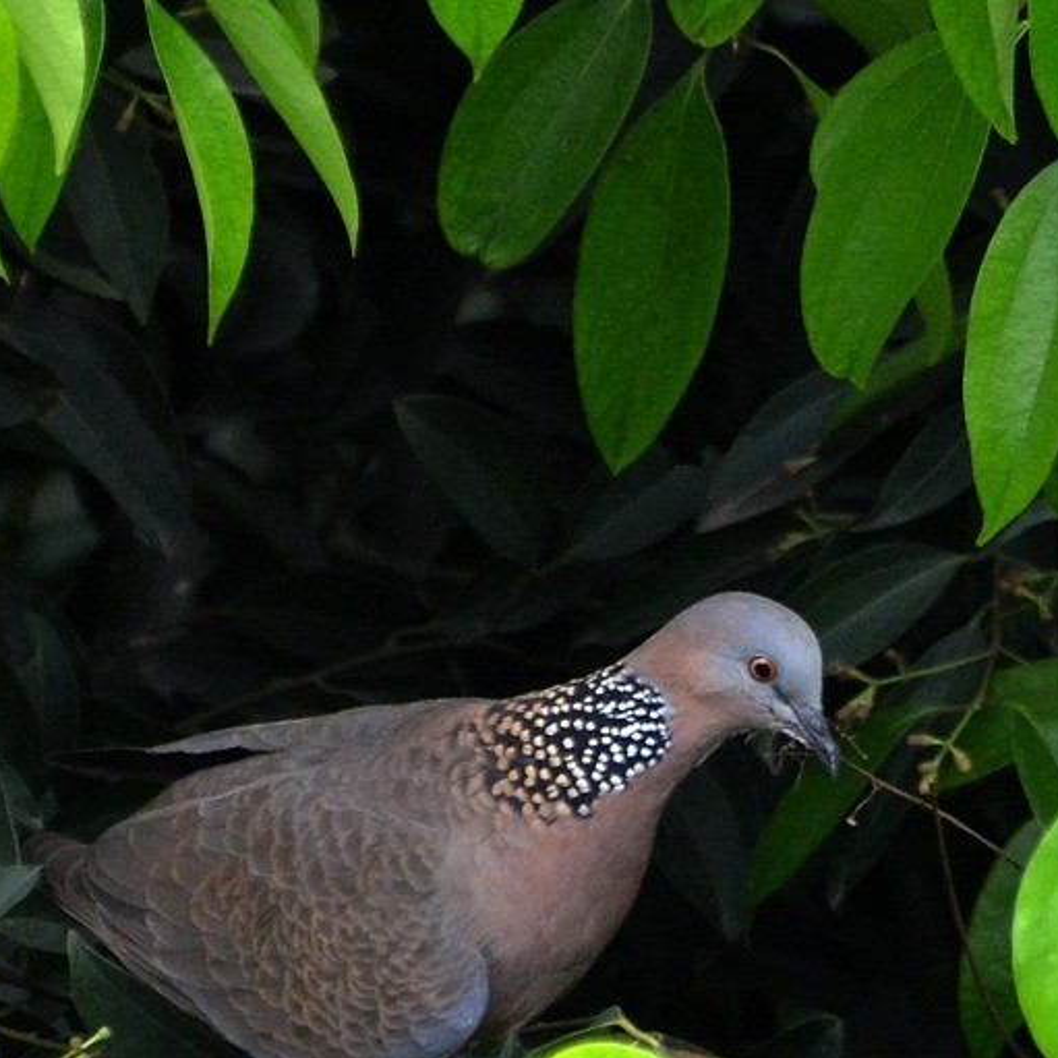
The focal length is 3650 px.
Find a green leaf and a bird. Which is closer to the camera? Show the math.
Green leaf: pixel (630, 284), depth ≈ 80.9 cm
Bird: pixel (425, 854), depth ≈ 92.0 cm
Comparison: 80.9 < 92.0
Closer: green leaf
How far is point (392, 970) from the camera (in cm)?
90.1
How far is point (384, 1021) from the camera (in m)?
0.900
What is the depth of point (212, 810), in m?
0.945
